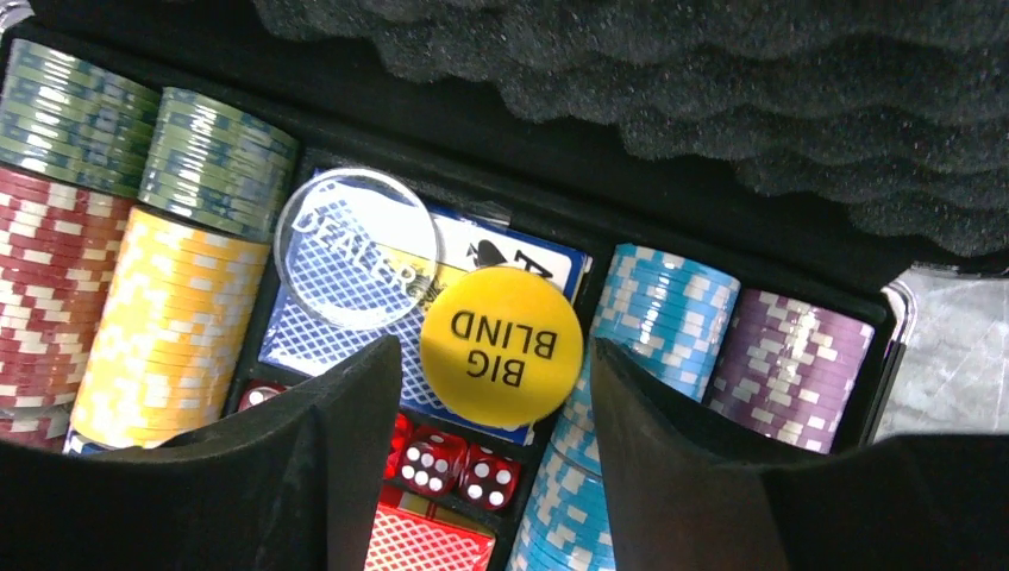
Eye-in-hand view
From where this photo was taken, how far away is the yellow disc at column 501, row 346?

Estimated at 15.5 centimeters.

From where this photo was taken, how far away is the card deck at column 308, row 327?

Estimated at 16.4 centimeters.

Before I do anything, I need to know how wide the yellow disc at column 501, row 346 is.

About 4.9 centimeters, judging by the image.

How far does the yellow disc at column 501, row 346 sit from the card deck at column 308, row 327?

The distance is about 6.2 centimeters.

